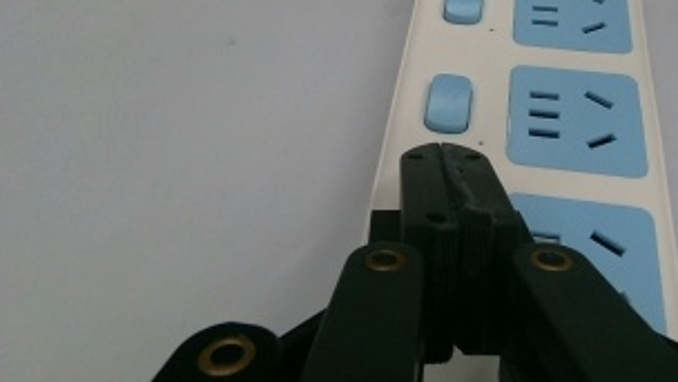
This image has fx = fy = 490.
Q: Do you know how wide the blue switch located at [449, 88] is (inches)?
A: 0.4 in.
